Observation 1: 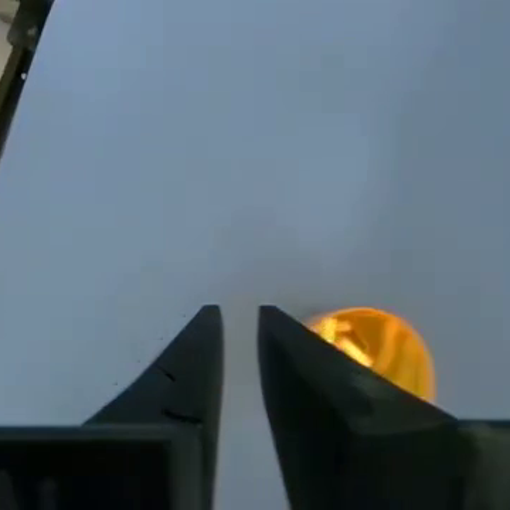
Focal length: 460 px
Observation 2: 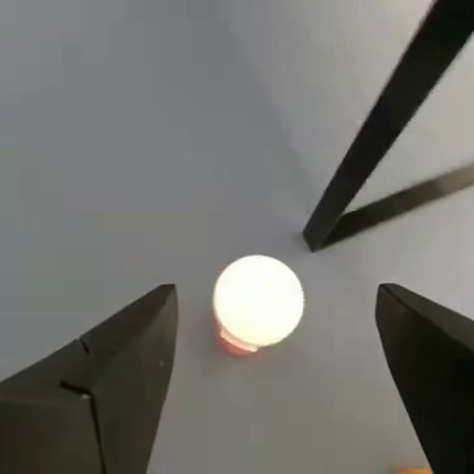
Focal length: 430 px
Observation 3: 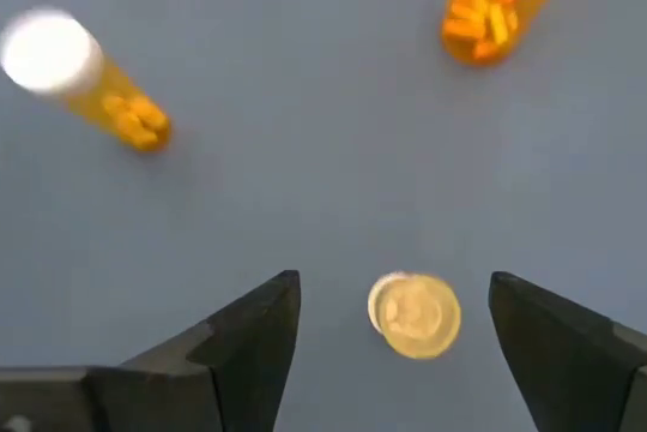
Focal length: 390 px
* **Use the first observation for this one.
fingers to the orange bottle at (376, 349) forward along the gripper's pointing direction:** 0.074 meters
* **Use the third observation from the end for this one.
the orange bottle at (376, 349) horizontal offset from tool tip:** right: 0.063 meters
